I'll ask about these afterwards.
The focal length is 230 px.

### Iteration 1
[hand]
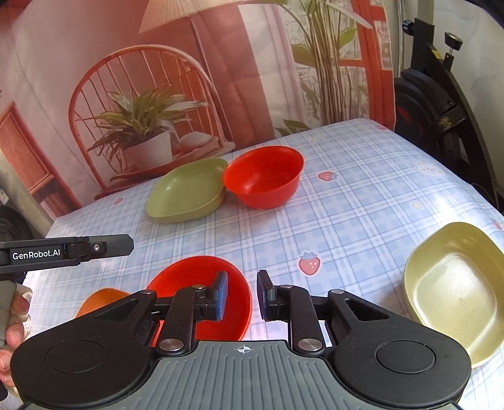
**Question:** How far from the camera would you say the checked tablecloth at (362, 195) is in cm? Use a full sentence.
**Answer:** The checked tablecloth at (362, 195) has a depth from the camera of 29.5 centimetres.


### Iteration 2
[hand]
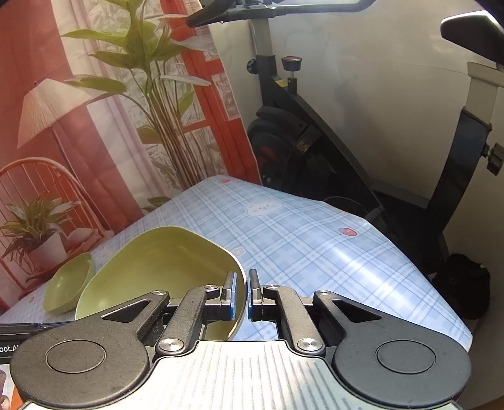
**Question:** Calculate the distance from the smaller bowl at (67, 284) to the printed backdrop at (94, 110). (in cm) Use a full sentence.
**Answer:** The 3D distance between the smaller bowl at (67, 284) and the printed backdrop at (94, 110) comes to 41.3 centimetres.

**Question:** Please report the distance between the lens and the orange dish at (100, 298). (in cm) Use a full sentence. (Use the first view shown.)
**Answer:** The camera is separated from the orange dish at (100, 298) by 26.5 centimetres.

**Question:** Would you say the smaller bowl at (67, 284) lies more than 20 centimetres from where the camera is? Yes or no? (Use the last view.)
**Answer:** Yes

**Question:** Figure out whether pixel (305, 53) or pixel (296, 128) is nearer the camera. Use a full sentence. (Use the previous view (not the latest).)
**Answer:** When pixel (296, 128) and pixel (305, 53) are compared by distance to the camera, the closer is pixel (305, 53).

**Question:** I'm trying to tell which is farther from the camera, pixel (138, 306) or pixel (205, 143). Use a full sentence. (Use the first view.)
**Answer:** Of the two, pixel (138, 306) and pixel (205, 143), the farther is pixel (205, 143).

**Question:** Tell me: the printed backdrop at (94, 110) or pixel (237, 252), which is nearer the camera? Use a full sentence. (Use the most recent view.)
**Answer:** The nearer to the camera, of the printed backdrop at (94, 110) and pixel (237, 252), is pixel (237, 252).

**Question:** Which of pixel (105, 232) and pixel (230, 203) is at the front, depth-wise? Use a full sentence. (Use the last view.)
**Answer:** Between pixel (105, 232) and pixel (230, 203), the one more in the foreground is pixel (230, 203).

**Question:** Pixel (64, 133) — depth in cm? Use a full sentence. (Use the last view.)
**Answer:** From where the picture was taken, pixel (64, 133) is about 43.5 centimetres away.

